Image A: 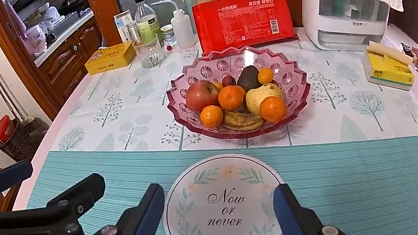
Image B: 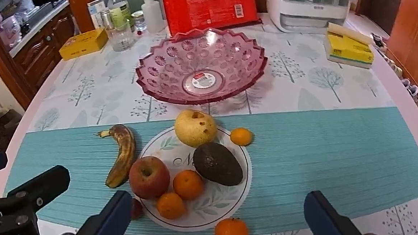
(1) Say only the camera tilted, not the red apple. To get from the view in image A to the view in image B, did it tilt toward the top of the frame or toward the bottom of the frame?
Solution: Toward the top of the frame.
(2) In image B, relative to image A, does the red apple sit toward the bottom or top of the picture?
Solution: Bottom.
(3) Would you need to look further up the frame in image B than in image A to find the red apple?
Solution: No.
